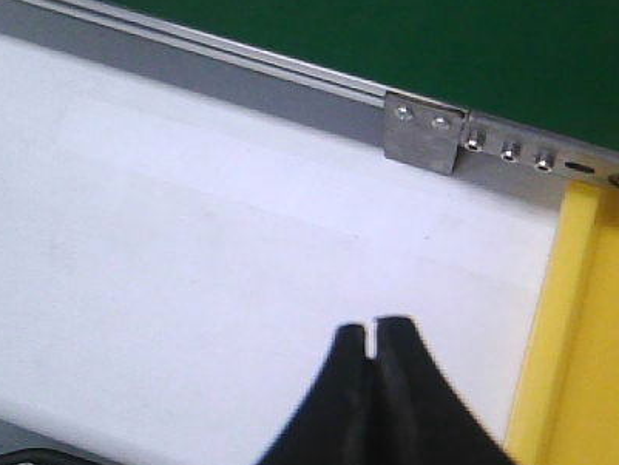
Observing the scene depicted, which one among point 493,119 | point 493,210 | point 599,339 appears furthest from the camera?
point 493,210

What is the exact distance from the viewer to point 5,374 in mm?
353

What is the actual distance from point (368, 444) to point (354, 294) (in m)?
0.261

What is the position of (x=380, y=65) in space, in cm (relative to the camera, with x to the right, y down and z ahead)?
(2.8, -6.7, 29.9)

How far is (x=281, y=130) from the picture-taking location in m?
0.372

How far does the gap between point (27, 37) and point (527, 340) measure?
288 millimetres

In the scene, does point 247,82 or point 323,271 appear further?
point 247,82

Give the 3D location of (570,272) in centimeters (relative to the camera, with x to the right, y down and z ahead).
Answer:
(10.8, 1.7, 31.1)

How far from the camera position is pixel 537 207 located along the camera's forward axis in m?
0.350

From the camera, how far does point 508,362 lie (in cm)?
33.2

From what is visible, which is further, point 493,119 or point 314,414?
point 493,119

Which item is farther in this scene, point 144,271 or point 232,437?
point 144,271

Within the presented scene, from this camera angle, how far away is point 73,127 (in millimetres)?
381

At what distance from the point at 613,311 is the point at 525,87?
113 mm

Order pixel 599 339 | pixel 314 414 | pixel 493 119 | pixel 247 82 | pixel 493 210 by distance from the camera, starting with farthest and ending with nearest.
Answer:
pixel 247 82
pixel 493 210
pixel 599 339
pixel 493 119
pixel 314 414

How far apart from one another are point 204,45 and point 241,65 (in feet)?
0.056

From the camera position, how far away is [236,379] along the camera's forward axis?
342 millimetres

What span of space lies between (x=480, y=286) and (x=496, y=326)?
0.062 ft

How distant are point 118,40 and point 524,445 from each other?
272mm

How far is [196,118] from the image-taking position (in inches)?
14.86

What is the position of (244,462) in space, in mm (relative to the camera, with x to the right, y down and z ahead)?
(-27, 96, 333)

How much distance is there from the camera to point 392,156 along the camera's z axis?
0.359 meters

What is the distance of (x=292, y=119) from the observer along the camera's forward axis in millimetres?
373
